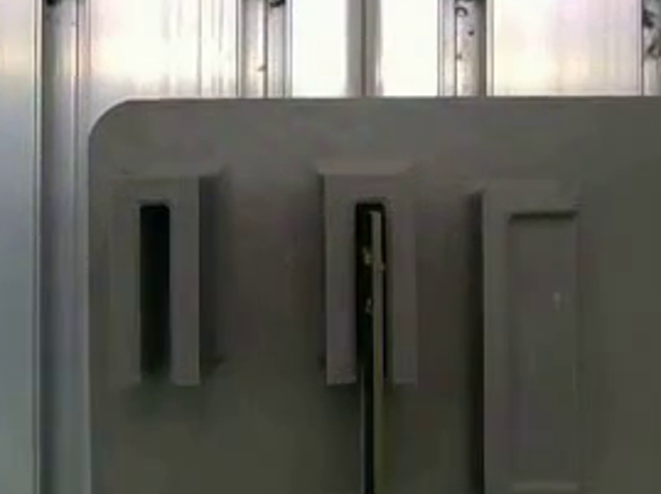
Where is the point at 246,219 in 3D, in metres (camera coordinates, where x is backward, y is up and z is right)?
(-0.185, 0.005, -0.016)

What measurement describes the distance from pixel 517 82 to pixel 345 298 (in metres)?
0.06

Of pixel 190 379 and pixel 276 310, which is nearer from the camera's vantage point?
pixel 190 379

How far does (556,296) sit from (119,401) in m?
0.08

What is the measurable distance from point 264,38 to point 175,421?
7.7cm

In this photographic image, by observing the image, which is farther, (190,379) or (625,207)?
(625,207)

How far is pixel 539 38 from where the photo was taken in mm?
192

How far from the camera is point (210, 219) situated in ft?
0.59

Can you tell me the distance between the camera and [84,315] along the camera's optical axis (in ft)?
0.64

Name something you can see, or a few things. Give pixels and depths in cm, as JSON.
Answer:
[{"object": "ram", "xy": [372, 374], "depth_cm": 16.6}]

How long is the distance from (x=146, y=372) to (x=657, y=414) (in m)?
0.10

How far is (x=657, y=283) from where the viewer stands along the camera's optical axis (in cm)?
18.8

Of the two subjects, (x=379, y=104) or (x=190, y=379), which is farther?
(x=379, y=104)

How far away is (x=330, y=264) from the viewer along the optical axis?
168mm

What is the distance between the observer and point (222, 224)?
18.5cm

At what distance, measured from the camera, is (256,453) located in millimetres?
189

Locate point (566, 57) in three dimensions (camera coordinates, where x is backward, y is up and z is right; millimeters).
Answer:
(-192, 38, 47)

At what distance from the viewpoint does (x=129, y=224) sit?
6.40 inches
